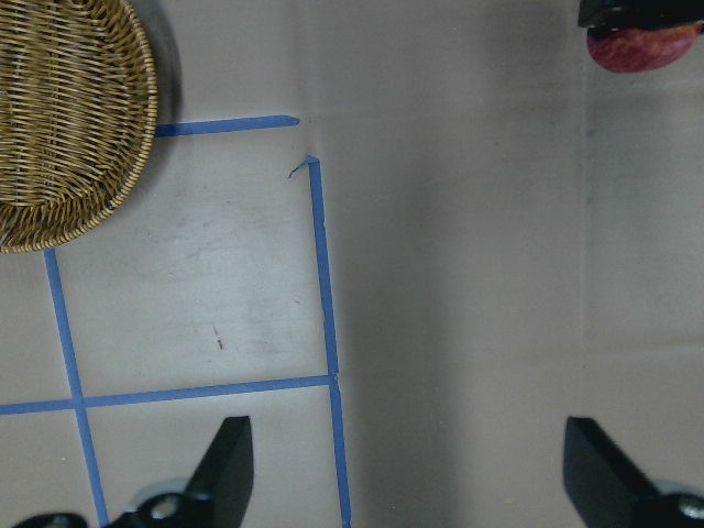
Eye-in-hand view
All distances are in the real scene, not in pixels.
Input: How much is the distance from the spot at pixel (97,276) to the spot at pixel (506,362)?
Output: Somewhere around 387 mm.
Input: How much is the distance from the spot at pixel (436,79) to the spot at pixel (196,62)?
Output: Somewhere around 200 mm.
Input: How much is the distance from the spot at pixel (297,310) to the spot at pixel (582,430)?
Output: Somewhere around 367 mm.
